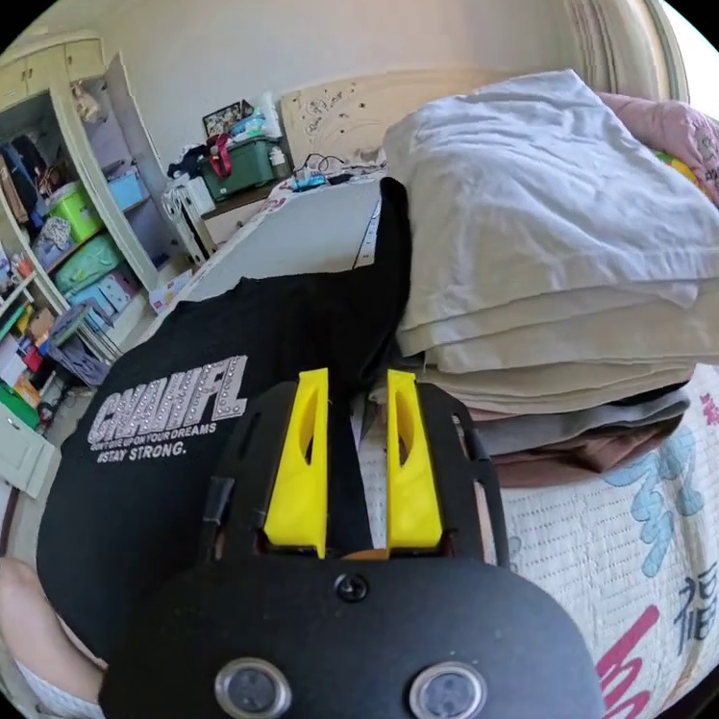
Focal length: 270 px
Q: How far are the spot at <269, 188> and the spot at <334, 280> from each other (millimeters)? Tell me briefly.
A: Measured point to point, the spot at <269, 188> and the spot at <334, 280> are 1902 millimeters apart.
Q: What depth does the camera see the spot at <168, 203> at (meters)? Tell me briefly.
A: The spot at <168, 203> lies at roughly 1.857 meters from the camera.
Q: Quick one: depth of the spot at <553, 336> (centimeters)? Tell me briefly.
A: From the lens, the spot at <553, 336> is about 20.1 centimeters away.
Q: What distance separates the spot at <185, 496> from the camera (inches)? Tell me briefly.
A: Relative to the camera, the spot at <185, 496> sits at a depth of 11.6 inches.
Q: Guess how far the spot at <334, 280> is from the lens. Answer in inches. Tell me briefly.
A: Looking through the camera, the spot at <334, 280> is about 23.2 inches away.
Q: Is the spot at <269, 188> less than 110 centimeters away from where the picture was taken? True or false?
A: false
